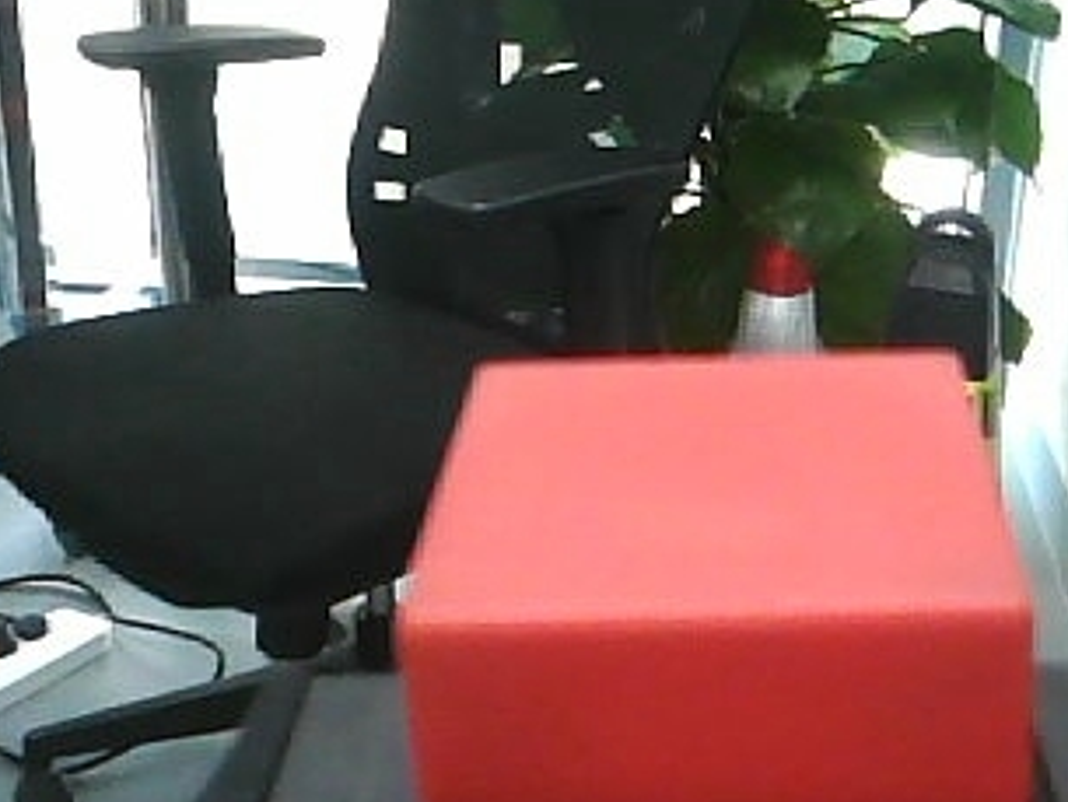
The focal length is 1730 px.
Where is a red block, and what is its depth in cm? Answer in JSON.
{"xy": [716, 618], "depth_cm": 8.6}
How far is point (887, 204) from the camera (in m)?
1.890
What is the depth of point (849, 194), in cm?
182.7
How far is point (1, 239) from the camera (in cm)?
245.6
